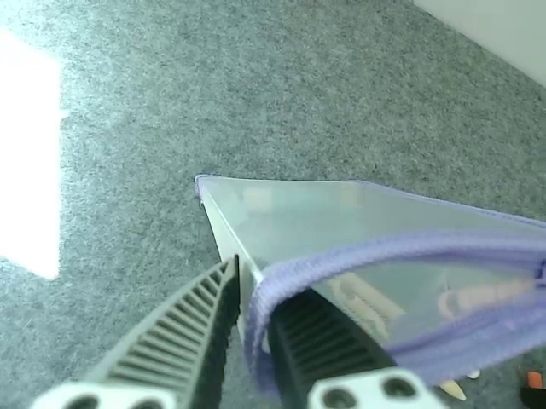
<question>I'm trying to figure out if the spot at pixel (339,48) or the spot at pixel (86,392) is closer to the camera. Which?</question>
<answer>The spot at pixel (86,392), I think.</answer>
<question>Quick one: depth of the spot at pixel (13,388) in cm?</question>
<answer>Estimated at 22.8 centimetres.</answer>
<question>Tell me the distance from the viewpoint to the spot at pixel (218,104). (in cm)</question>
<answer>It's roughly 32.2 centimetres from the lens.</answer>
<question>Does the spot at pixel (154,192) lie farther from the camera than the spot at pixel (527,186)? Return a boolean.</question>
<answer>False</answer>
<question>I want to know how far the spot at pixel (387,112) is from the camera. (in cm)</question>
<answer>Roughly 36.8 centimetres.</answer>
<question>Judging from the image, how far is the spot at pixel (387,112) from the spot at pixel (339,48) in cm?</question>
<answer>They're about 7.9 centimetres apart.</answer>
